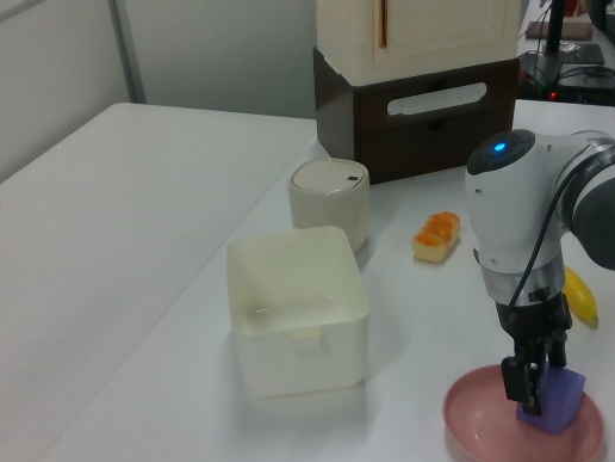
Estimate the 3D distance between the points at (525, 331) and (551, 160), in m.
0.204
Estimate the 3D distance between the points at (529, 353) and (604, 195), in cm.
23.7
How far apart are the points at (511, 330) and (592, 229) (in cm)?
19.6
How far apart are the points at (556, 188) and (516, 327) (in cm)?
17.1
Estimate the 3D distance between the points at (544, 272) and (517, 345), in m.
0.112
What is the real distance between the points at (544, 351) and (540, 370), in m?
0.023
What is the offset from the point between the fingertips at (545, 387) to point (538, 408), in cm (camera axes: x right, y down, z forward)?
-2.2, 2.1, -3.9
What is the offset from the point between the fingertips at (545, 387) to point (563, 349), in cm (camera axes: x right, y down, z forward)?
2.2, -4.9, -0.1
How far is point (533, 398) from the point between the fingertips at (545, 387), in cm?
5.7
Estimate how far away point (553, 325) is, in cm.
82.8
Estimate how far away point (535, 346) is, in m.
0.854
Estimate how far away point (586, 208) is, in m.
0.691
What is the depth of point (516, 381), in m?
0.845
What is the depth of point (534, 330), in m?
0.827
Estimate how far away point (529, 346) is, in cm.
84.5
